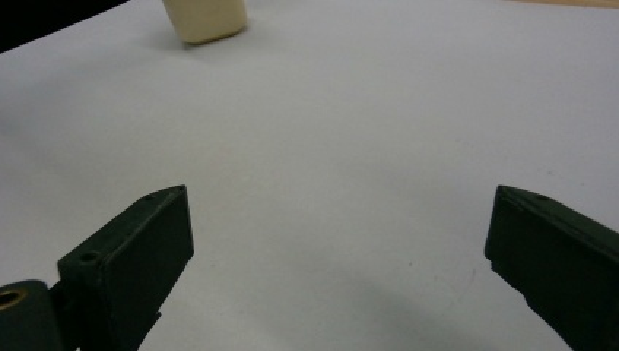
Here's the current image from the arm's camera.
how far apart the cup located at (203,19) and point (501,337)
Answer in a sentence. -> The vector from the cup located at (203,19) to point (501,337) has a length of 36.4 cm.
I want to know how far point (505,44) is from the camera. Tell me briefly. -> The depth of point (505,44) is 26.8 cm.
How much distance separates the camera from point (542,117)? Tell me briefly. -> The image puts point (542,117) at a depth of 20.2 cm.
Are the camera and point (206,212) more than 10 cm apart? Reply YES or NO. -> YES
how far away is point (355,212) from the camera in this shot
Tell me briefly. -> The camera is separated from point (355,212) by 17.2 cm.
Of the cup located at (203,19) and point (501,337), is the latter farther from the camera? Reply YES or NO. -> NO
